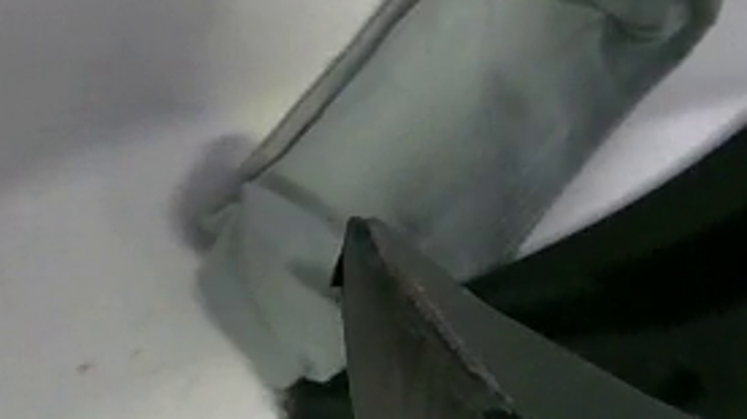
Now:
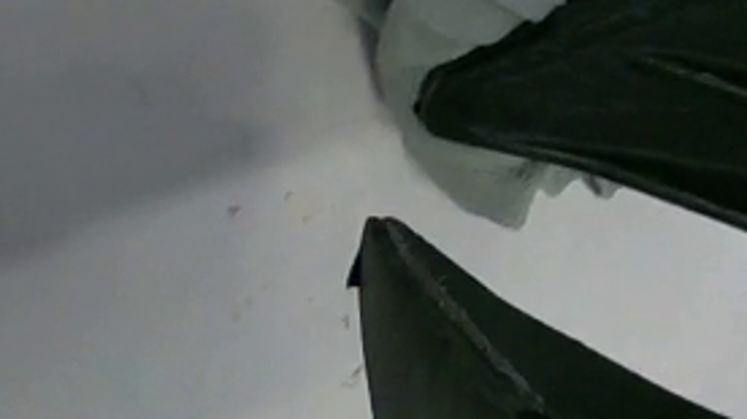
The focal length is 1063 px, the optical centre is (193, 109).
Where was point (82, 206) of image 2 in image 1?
out of view
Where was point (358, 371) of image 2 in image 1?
out of view
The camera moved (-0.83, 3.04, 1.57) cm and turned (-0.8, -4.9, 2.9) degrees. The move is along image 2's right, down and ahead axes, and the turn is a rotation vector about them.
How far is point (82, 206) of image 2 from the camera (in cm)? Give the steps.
In image 1: out of view, so can't triangulate
Depth ≈ 18.2 cm
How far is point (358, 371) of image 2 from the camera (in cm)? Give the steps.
In image 1: out of view, so can't triangulate
Depth ≈ 22.8 cm
